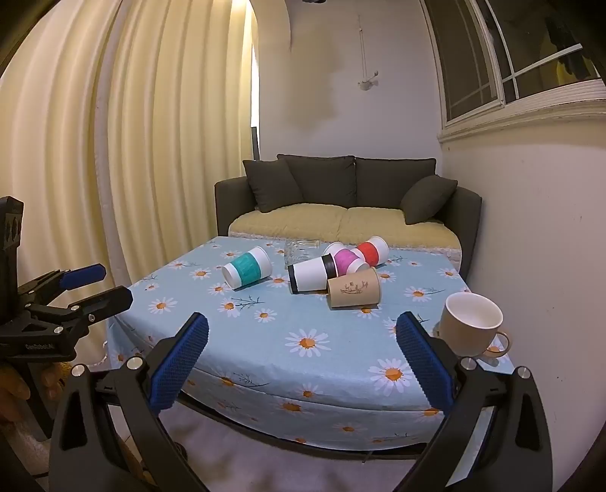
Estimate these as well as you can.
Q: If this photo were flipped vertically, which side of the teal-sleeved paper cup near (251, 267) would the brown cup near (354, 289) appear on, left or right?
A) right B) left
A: A)
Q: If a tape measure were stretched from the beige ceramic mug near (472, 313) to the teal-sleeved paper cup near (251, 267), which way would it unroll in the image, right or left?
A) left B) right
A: A)
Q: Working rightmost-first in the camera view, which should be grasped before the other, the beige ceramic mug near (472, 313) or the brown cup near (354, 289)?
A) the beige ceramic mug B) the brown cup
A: A)
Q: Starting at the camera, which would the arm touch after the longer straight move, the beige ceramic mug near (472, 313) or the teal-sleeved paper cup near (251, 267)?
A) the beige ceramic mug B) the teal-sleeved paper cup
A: B)
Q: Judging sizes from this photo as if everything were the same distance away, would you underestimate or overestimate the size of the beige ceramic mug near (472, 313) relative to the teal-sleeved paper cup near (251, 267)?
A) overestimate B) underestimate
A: A)
